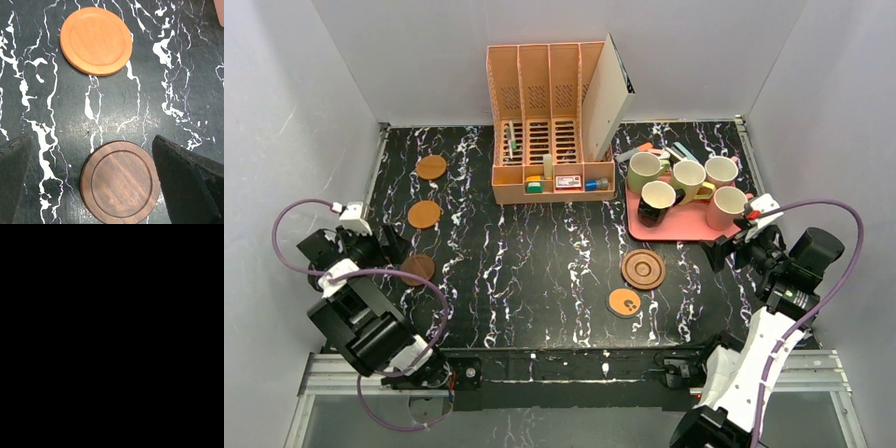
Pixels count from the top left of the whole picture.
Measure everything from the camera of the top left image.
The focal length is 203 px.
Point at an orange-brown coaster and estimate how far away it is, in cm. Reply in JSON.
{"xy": [95, 40], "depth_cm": 24.3}
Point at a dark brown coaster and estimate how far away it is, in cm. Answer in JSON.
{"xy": [120, 182], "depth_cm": 21.5}
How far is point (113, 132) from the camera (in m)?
0.232
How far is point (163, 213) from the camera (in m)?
0.225
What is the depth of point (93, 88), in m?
0.237
